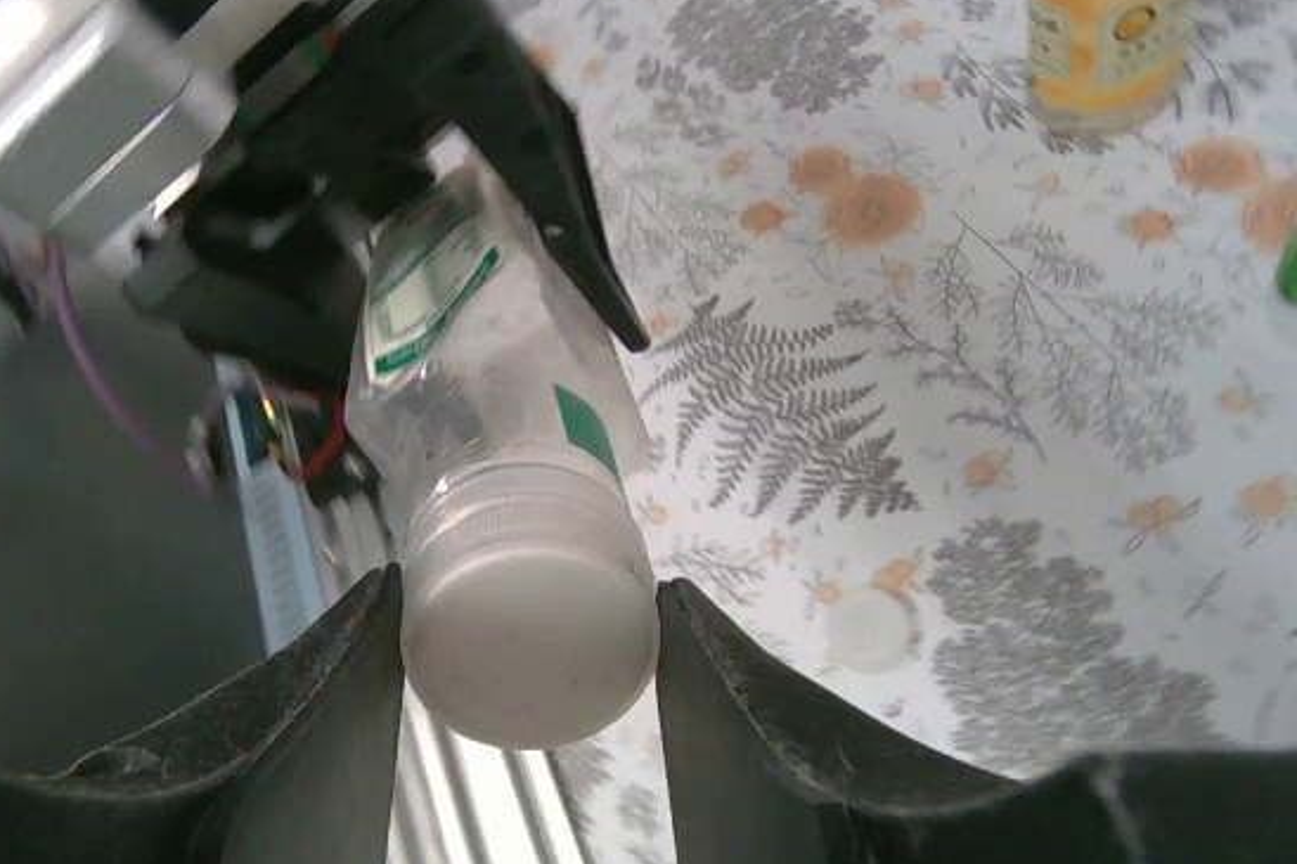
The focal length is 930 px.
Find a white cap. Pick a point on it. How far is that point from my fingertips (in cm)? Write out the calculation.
Where the fingertips would meet: at (533, 592), depth ≈ 14.9 cm
White cap: at (531, 623), depth ≈ 13.6 cm
Forward = object depth − fingertip depth = 13.6 − 14.9 = -1.3 cm
Right of the fingertips ≈ 0.0 cm
Down from the fingertips ≈ 0.3 cm
Distance = √(forward² + right² + down²) = √((-1.3)² + 0.0² + 0.3²) = 1.3 cm
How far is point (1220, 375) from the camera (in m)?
0.360
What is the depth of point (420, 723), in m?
0.449
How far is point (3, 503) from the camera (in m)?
0.681
